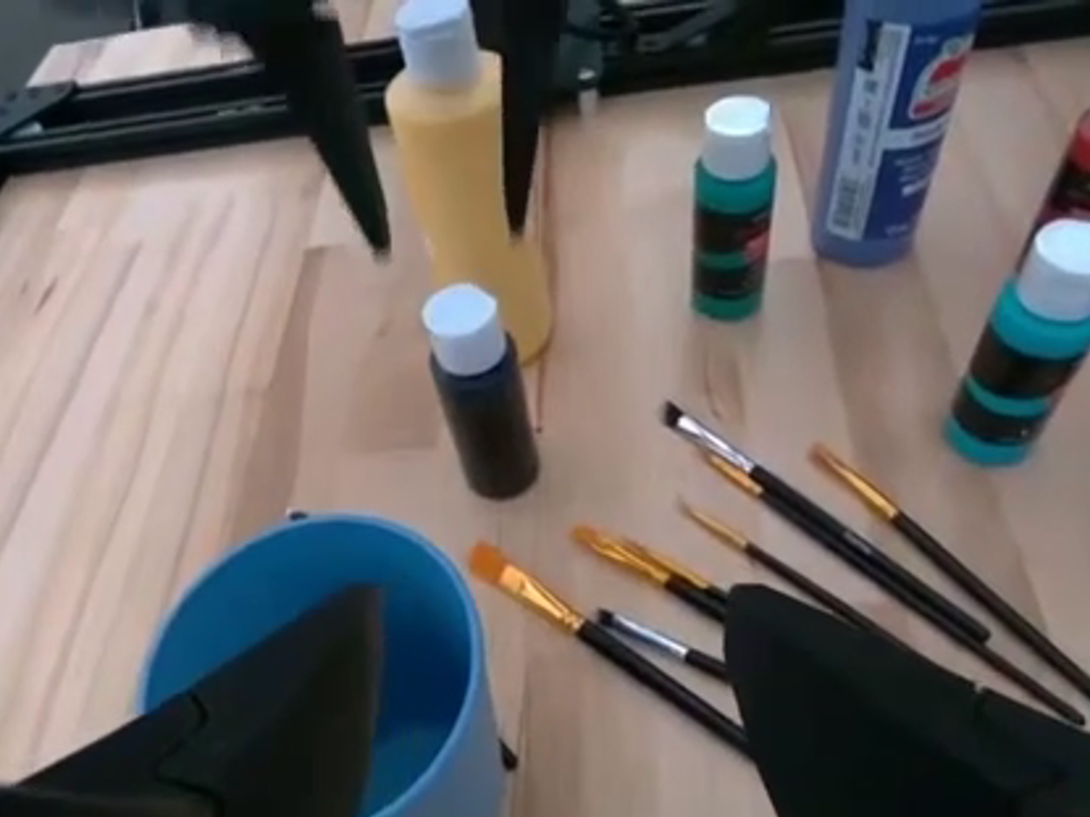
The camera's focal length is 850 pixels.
shallower of the black frame rail and the blue paint bottle located at column 1049, row 316 ... blue paint bottle
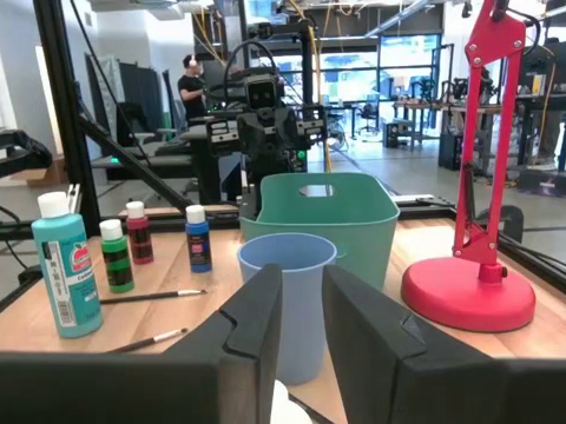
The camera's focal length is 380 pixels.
shallower of the white cap located at column 52, row 201 and the teal bin ... white cap
